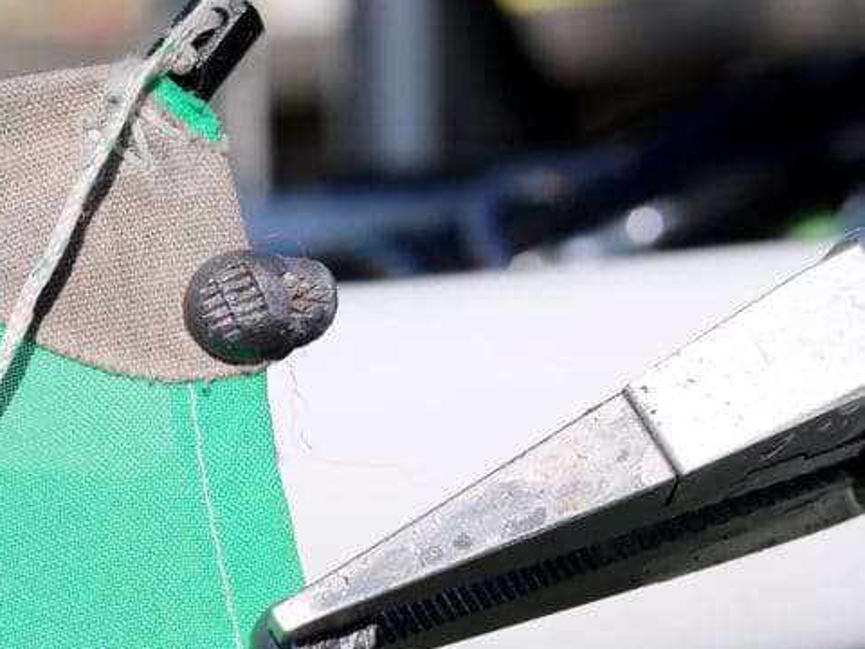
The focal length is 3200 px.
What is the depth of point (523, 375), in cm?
29.5
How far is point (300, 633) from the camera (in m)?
0.256
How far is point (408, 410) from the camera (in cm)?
29.0
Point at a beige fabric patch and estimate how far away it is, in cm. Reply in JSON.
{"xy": [24, 184], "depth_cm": 26.4}
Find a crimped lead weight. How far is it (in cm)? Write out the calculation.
Location: (258, 305)
Opposite edges: (182, 312), (337, 298)
Size in the image = √((337 − 182)² + (312 − 298)²) = 156 px
True size ≈ 1.3 cm
Depth = focal length × true size ÷ size in the image = 3200 × 1.3 ÷ 156 = 26.7 cm
